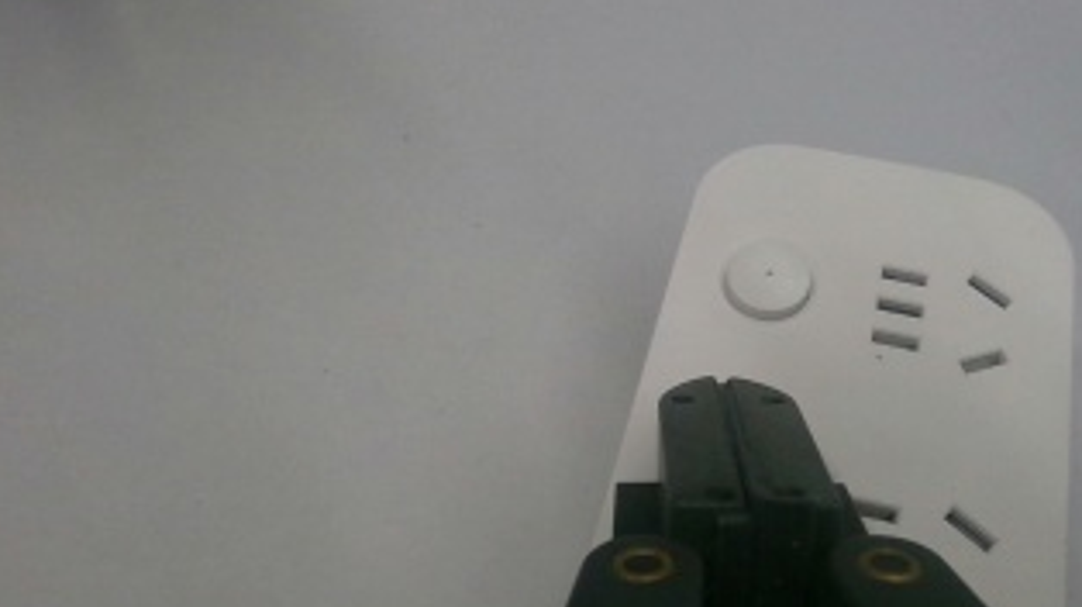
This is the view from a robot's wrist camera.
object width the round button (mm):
14
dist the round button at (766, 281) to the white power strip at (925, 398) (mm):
32
